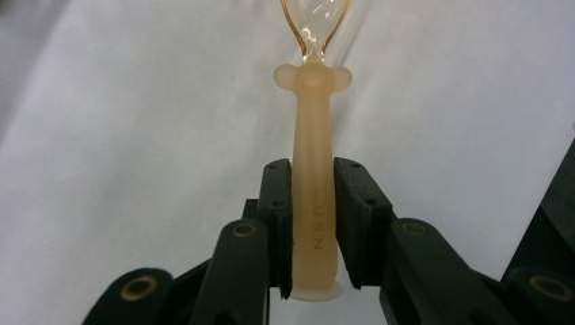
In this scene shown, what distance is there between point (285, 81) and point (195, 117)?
0.180 feet

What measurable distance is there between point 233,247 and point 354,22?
0.112 meters

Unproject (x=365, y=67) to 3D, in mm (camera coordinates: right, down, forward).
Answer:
(34, -42, 129)

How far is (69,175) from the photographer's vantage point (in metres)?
0.129

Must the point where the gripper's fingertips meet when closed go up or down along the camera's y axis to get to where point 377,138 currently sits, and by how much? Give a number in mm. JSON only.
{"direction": "up", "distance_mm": 18}

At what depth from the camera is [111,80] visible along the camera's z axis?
0.427 ft

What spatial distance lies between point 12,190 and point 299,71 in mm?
137

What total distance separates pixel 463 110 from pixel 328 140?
7.7 cm

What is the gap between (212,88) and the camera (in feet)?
0.425

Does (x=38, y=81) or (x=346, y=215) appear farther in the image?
(x=38, y=81)

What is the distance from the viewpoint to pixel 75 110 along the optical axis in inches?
5.11

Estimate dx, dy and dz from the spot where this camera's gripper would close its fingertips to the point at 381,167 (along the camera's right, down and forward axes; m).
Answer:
(0.031, -0.006, 0.014)

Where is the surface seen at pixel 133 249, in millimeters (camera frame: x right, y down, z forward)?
(-67, 38, 127)

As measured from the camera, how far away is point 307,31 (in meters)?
0.091

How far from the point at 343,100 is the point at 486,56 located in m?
0.066

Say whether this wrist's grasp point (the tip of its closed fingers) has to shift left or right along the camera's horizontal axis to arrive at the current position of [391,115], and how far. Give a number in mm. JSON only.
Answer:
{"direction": "right", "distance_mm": 36}

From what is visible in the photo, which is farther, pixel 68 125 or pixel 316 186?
pixel 68 125

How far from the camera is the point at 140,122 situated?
12.9cm

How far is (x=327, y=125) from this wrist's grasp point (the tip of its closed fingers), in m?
0.032

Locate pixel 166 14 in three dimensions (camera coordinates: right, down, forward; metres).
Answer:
(-0.054, -0.067, 0.131)

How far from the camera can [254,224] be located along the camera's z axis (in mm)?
70

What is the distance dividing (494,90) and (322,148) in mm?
95

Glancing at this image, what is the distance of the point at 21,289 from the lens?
0.127 meters

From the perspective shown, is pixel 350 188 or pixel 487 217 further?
pixel 487 217

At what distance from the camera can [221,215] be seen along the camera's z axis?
0.128 metres
